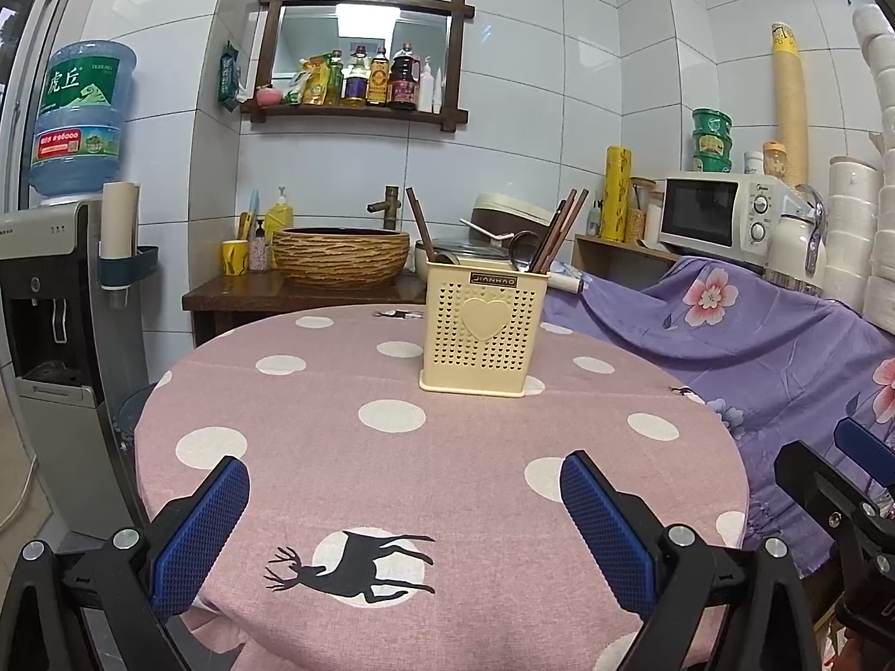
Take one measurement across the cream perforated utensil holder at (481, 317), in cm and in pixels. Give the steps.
Real size ≈ 13.0 cm
Edge pixels: (426, 326), (535, 336)
Size in the image = √((535 − 426)² + (336 − 326)²) = 109 px
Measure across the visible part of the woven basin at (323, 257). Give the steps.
Real size ≈ 34.4 cm
Edge pixels: (275, 258), (406, 258)
Size in the image = 406 − 275 = 131 px
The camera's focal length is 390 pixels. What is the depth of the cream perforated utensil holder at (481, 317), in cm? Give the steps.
Distance from the camera = focal length × real size / size in the image = 390 × 13.0 / 109 = 46.5 cm
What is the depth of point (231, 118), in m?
1.007
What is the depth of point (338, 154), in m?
1.205
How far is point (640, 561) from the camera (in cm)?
6.1
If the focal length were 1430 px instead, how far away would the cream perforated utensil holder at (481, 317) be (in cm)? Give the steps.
Distance from the camera = focal length × real size / size in the image = 1430 × 13.0 / 109 = 170.6 cm
